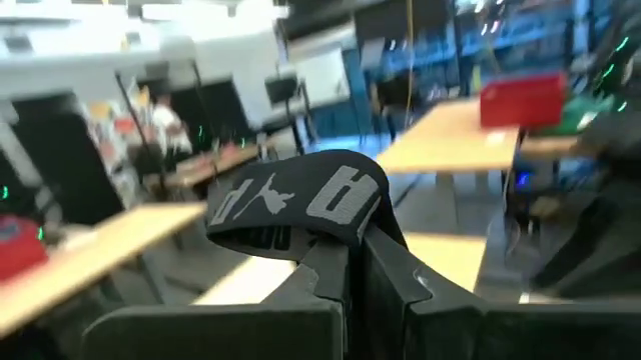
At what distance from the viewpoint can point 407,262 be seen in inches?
2.96

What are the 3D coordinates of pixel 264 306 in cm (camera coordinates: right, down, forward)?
(-0.6, 1.4, 3.6)

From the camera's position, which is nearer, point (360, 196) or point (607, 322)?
point (607, 322)

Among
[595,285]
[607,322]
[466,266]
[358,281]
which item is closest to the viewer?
[607,322]

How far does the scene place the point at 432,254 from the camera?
0.873 meters

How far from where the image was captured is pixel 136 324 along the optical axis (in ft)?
0.115

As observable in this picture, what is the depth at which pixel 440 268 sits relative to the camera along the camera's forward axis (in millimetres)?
808

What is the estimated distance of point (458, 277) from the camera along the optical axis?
76.8cm

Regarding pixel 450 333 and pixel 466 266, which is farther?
pixel 466 266

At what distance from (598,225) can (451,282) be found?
0.823ft

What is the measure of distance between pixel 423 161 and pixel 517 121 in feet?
2.008

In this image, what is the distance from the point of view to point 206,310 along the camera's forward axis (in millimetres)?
35

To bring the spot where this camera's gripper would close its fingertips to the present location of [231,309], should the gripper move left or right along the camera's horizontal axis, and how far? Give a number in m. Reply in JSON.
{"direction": "left", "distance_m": 0.020}

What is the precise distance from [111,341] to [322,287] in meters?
0.036

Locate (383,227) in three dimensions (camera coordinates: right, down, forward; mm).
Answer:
(19, 14, 105)

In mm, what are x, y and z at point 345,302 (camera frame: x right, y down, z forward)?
(4, 23, 61)

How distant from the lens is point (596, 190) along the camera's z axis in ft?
0.860

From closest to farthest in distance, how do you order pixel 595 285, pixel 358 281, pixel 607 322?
pixel 607 322 → pixel 358 281 → pixel 595 285

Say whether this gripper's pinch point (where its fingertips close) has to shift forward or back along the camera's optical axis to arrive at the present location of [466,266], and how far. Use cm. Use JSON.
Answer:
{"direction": "forward", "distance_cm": 68.7}

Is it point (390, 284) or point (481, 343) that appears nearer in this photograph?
point (481, 343)

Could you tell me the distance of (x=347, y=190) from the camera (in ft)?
0.339

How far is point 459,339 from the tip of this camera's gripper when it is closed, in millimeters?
70

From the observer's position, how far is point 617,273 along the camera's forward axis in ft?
0.711

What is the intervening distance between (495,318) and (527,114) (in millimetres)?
1991

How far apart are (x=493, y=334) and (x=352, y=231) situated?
57 mm

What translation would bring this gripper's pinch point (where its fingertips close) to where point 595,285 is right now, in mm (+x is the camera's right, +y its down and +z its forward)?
(175, 51, 108)

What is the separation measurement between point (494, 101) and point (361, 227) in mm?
1925
